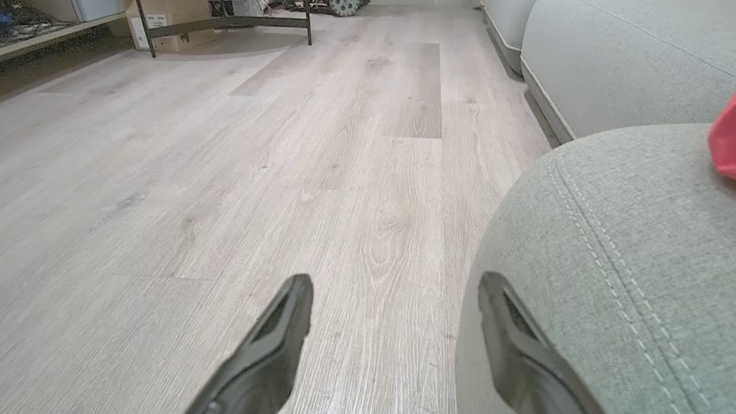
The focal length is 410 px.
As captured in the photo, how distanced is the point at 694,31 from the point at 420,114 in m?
0.79

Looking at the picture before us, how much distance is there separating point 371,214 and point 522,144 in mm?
518

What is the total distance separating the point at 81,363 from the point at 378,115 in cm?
97.6

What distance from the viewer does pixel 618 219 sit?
20.9 cm

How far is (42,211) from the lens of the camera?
2.893ft

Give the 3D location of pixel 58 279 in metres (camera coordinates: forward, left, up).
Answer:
(0.704, 0.507, -0.119)

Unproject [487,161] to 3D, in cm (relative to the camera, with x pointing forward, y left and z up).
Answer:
(101.9, -29.6, 11.1)

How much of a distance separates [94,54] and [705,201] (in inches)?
97.13

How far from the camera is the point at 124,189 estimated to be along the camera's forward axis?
0.95 meters

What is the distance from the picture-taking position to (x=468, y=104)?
1365mm

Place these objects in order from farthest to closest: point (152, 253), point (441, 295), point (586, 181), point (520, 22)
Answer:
1. point (520, 22)
2. point (152, 253)
3. point (441, 295)
4. point (586, 181)

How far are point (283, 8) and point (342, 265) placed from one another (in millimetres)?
2945

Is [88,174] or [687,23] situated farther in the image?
[88,174]

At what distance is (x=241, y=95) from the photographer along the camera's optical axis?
58.57 inches

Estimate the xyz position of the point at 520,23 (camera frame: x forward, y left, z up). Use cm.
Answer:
(149.0, -55.1, 65.9)

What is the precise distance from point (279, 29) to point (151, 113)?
1.38m

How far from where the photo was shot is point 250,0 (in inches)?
99.10

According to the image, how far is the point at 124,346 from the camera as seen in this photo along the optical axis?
58.1 centimetres

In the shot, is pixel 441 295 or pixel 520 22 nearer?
pixel 441 295

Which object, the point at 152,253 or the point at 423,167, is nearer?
the point at 152,253

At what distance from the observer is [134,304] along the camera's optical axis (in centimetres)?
64.9

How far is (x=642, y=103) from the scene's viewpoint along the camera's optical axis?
1.916 ft

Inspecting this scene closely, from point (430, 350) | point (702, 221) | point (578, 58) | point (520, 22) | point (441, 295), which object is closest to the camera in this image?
point (702, 221)
